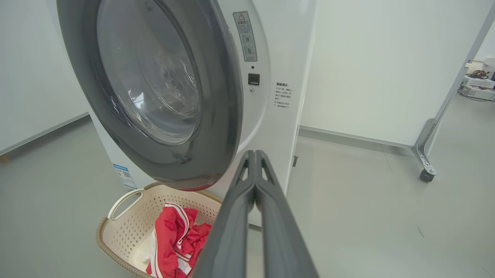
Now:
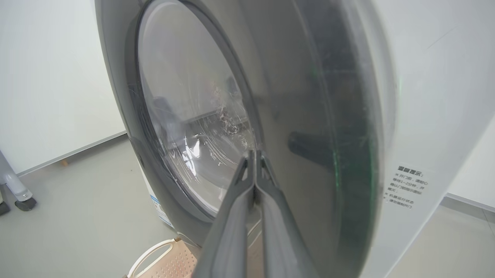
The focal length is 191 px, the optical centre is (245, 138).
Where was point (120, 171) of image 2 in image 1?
[72, 158]
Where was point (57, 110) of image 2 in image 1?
out of view
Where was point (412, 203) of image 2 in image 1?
[288, 104]
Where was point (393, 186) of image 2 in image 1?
[277, 96]
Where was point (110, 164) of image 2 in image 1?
[59, 154]
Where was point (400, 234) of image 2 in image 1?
[286, 124]
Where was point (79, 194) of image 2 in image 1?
[32, 184]
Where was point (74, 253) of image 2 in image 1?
[43, 229]
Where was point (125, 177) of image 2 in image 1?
[79, 163]
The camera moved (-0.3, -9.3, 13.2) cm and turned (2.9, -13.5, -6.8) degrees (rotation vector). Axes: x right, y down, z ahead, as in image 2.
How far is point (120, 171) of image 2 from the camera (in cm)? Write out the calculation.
In image 1: (72, 158)
Lens distortion: too large to triangulate
Depth ≈ 84.5 cm
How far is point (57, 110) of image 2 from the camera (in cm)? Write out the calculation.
In image 1: out of view, so can't triangulate
Depth ≈ 78.0 cm
